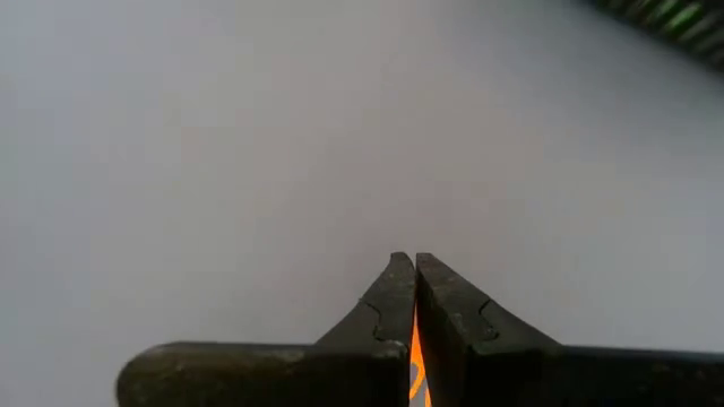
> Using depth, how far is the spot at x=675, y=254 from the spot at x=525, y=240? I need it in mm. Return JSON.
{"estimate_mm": 58}
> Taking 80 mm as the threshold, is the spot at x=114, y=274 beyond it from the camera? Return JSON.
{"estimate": true}
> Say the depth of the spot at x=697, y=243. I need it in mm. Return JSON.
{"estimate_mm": 140}
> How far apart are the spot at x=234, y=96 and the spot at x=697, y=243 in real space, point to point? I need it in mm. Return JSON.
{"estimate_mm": 192}
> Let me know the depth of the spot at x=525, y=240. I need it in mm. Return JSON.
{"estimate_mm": 140}
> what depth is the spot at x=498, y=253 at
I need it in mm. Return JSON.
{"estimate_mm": 139}
